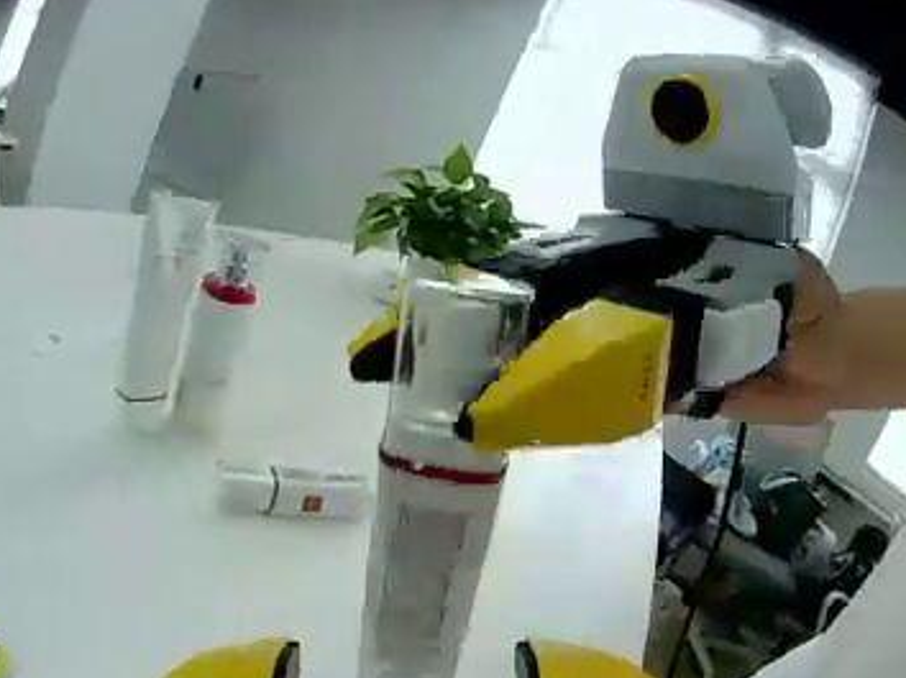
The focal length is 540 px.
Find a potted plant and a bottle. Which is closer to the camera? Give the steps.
Potted plant: at (446, 218), depth ≈ 106.5 cm
Bottle: at (464, 323), depth ≈ 10.4 cm
Comparison: 10.4 < 106.5
Closer: bottle
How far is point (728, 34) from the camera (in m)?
1.851
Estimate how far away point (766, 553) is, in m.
1.363
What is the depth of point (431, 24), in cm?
242.4
